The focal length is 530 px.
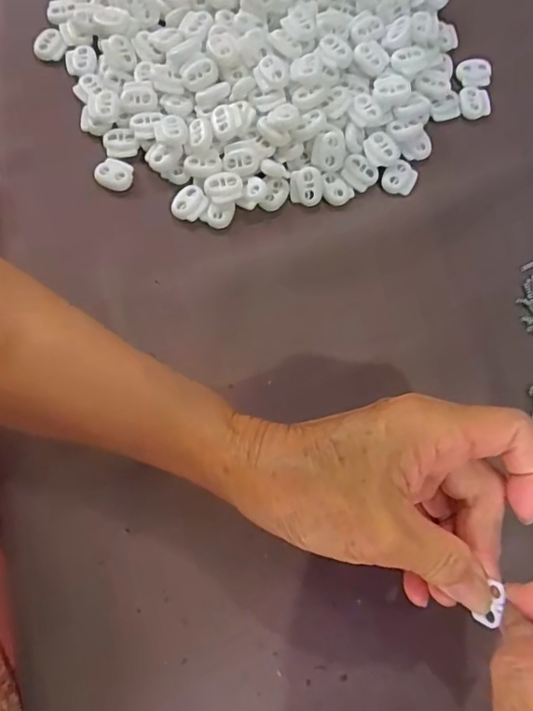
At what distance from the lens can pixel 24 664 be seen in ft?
0.854

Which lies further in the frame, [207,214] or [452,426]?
[207,214]

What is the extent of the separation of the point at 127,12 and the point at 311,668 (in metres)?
0.391

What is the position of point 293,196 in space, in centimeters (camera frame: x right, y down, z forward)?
(1.6, -9.4, 31.6)

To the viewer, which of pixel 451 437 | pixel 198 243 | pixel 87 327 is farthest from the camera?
pixel 198 243

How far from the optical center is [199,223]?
1.026 ft

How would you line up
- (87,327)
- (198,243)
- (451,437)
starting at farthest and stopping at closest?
(198,243) → (87,327) → (451,437)

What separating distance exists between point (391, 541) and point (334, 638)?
8.4 cm

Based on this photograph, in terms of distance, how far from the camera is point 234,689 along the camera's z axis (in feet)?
0.820

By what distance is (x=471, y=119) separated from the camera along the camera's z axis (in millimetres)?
338

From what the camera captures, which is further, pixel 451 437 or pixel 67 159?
pixel 67 159

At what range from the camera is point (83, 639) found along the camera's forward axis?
0.258 m

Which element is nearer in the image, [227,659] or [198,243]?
[227,659]

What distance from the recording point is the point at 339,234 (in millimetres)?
310

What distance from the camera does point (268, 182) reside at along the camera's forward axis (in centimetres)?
31.6

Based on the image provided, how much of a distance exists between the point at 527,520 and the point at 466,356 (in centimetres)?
10.1

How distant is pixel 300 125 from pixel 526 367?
0.616 feet

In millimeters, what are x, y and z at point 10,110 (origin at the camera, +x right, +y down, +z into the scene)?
(-160, -153, 334)

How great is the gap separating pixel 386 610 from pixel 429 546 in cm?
6.9

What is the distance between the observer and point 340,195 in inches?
12.45

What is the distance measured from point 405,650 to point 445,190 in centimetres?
25.4

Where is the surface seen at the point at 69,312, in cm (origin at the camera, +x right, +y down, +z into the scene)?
(-9.4, -2.1, 25.3)

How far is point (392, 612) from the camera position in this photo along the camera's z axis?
0.258m
